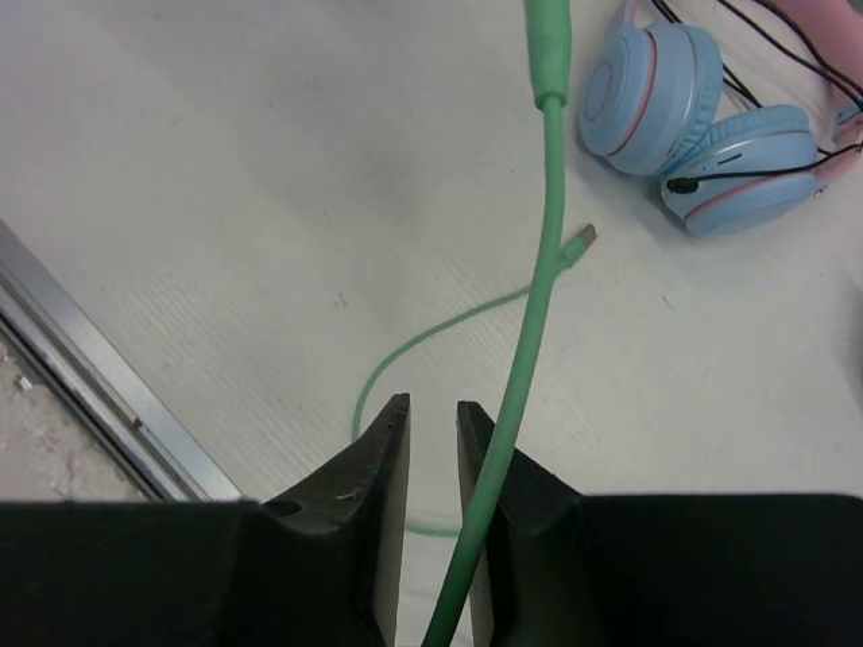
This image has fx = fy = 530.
the blue ear cup at (654, 88) lateral displacement from the gripper axis: Right: 4.6 inches.
range to the headphones from gripper tips: 8.7 inches.
forward reach from the fingertips to the plain wide headband: 11.8 inches.
